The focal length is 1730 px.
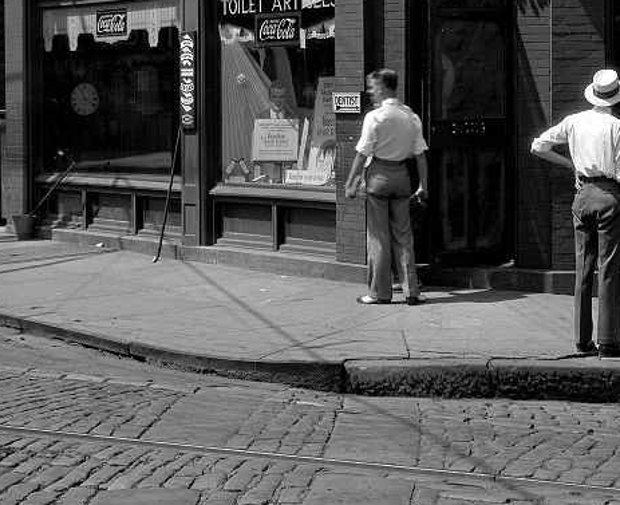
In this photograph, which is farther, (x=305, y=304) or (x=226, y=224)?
(x=226, y=224)

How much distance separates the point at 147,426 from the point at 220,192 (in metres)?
8.08

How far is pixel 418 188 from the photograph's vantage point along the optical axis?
46.6ft

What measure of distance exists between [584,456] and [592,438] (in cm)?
61

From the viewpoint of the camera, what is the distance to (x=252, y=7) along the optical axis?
17.0 meters

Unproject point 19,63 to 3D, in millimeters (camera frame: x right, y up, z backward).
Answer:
(-3349, 2177, -19960)

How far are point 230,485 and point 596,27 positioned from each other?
751 centimetres

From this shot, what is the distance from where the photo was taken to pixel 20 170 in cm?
2011

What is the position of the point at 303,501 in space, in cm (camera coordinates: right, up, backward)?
(-3, -109, -759)

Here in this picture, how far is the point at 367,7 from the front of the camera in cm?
1540

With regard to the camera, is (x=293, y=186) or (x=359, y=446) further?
(x=293, y=186)

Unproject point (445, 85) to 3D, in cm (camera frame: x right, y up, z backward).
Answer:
(118, 146, -1534)

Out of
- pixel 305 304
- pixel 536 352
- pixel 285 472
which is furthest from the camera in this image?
pixel 305 304

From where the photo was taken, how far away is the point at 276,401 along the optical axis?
10.6m

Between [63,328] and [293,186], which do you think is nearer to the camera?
[63,328]

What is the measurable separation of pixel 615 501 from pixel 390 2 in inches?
325

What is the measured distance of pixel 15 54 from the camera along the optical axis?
2004 cm

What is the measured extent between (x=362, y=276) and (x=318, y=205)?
981 mm

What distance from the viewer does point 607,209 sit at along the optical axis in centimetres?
1171

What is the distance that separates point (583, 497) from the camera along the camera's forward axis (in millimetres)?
7815

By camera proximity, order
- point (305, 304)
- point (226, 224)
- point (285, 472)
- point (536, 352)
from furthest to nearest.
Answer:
point (226, 224) → point (305, 304) → point (536, 352) → point (285, 472)

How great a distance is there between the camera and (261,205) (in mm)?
16915

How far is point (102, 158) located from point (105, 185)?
388mm
